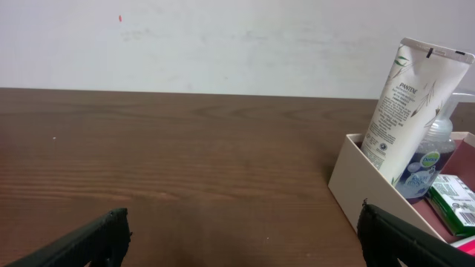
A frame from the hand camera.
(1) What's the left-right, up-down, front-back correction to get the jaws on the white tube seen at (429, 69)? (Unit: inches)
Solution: right by 6.7 / up by 1.2 / forward by 5.8
